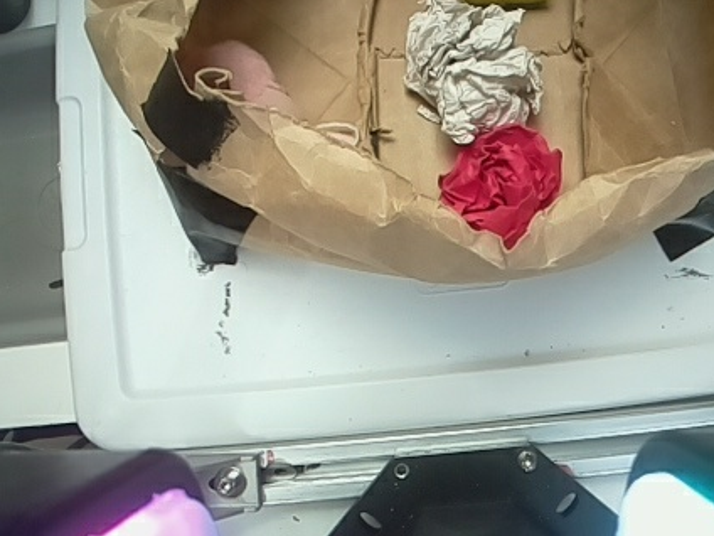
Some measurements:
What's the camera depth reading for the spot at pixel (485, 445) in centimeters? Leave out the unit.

26.0

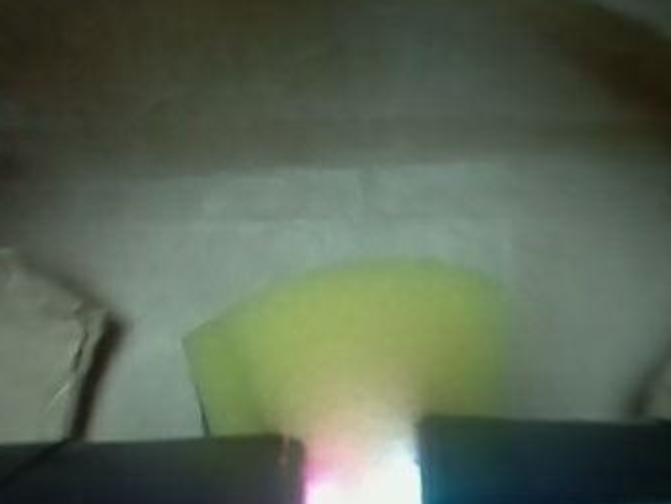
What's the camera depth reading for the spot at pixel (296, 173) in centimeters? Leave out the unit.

13.0

